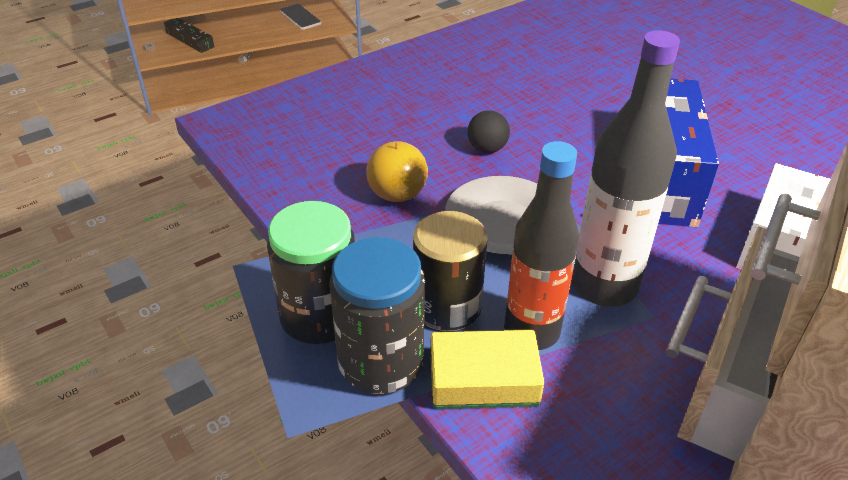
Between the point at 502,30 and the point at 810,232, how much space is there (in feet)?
2.416

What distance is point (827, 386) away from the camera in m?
0.563

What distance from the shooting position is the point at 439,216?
2.617 feet

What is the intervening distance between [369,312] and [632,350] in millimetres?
296

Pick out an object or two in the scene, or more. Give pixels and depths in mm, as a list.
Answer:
- ball [488, 131]: 1021 mm
- jar [306, 266]: 738 mm

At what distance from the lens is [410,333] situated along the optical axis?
2.367 ft

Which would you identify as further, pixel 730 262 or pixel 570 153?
pixel 730 262

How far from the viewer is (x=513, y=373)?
0.744 meters

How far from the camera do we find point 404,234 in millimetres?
941

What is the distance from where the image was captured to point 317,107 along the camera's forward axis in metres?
1.140

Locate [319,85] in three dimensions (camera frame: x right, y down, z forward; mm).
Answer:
(-157, -233, 1184)

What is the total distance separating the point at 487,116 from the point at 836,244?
20.87 inches

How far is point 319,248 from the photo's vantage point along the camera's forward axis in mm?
732

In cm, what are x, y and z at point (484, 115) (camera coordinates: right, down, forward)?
(7.9, -16.3, 102.9)

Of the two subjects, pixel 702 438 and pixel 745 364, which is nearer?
pixel 702 438

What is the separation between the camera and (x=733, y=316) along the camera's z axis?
0.686 metres

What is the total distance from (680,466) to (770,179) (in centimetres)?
37.8

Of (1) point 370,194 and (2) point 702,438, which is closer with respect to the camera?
(2) point 702,438
